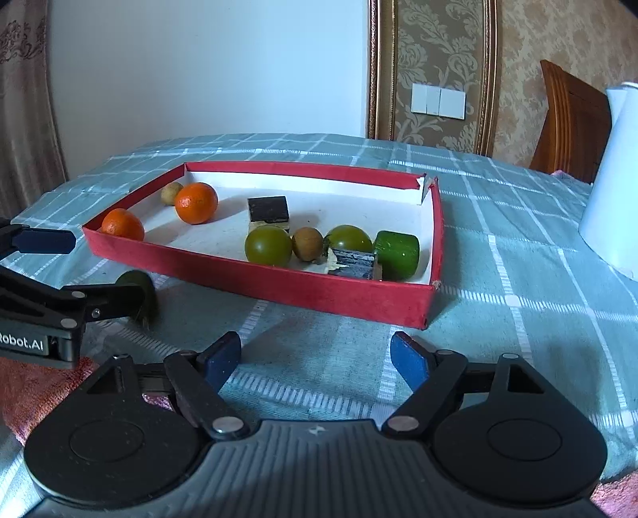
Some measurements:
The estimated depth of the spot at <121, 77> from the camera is 0.73 meters.
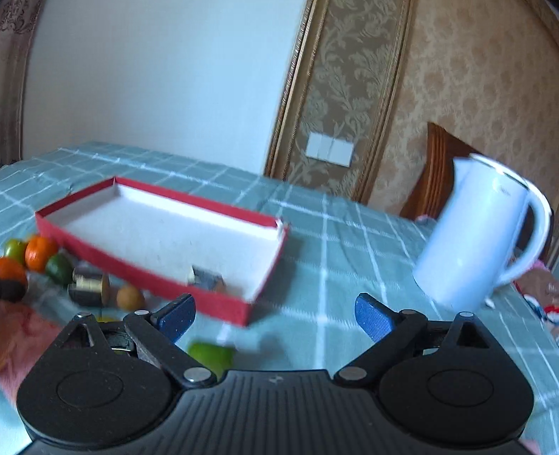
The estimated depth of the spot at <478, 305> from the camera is 0.33 meters.
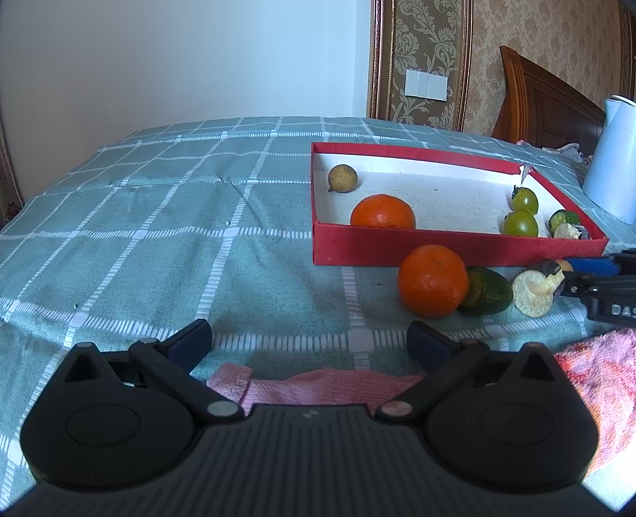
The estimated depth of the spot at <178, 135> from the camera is 0.49 meters.
